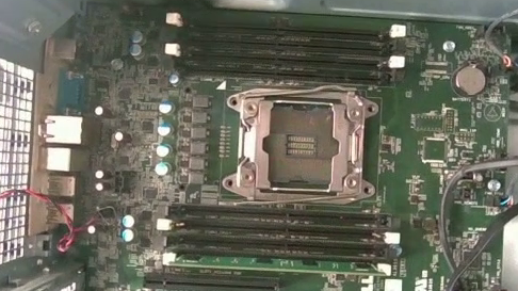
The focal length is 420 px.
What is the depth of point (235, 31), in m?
0.29
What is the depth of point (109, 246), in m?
0.29
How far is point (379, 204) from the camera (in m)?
0.29
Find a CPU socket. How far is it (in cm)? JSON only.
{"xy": [301, 139], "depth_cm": 28.7}
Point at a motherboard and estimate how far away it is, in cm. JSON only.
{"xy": [272, 154], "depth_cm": 28.5}
